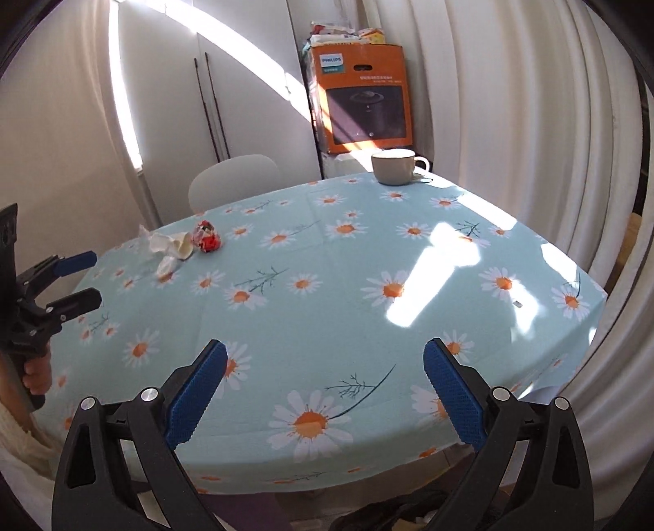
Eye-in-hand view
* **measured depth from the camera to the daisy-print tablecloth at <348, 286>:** 27.4 cm
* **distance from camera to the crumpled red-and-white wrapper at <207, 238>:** 38.5 cm
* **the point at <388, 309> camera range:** 23.7 cm
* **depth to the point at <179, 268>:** 37.8 cm
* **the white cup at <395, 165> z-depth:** 47.9 cm
